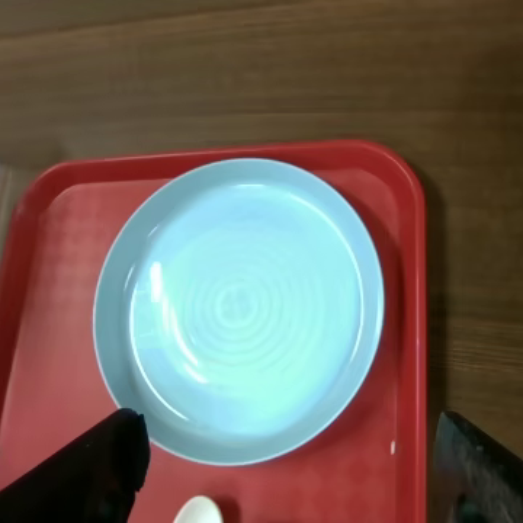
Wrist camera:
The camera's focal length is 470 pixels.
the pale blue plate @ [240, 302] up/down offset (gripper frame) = Down 7.8 cm.
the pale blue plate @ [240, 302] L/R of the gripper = Left.
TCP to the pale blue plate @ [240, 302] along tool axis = 19.0 cm.
